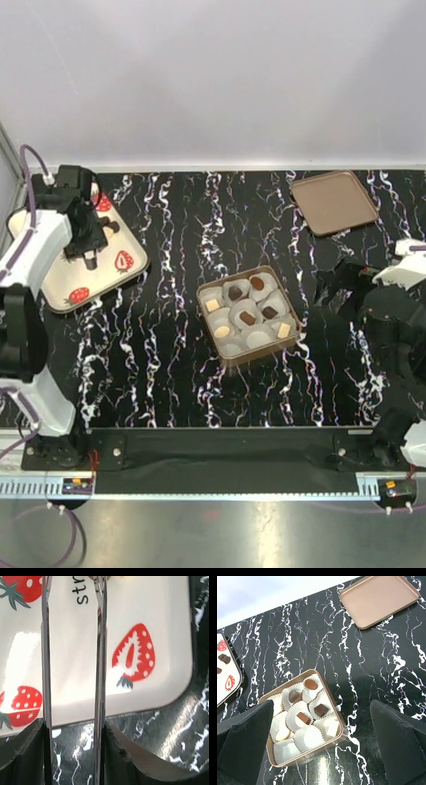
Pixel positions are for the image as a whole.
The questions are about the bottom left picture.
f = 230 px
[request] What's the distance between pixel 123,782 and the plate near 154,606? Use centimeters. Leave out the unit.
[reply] 19.3
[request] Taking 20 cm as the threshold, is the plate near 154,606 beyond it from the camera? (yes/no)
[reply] Yes.
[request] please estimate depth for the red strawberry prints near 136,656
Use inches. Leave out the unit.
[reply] 9.9
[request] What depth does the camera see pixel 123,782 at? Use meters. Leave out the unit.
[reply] 0.089
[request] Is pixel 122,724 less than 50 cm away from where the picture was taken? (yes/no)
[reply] Yes.
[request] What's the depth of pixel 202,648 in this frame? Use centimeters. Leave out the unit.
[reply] 26.4
